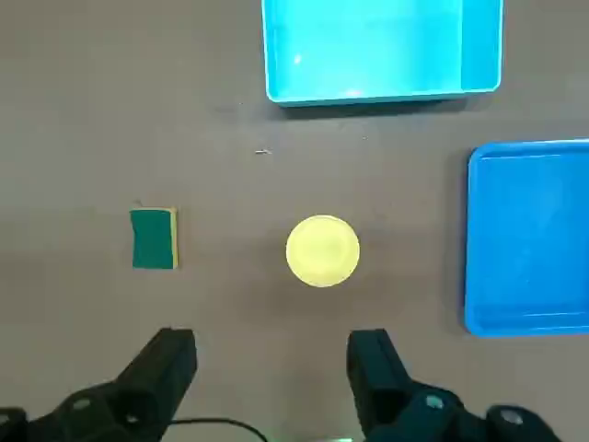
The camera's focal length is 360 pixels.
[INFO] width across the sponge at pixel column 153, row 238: 3 inches.
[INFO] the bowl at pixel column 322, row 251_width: 5 inches.
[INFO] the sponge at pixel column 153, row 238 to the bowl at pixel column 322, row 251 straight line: 12 inches.
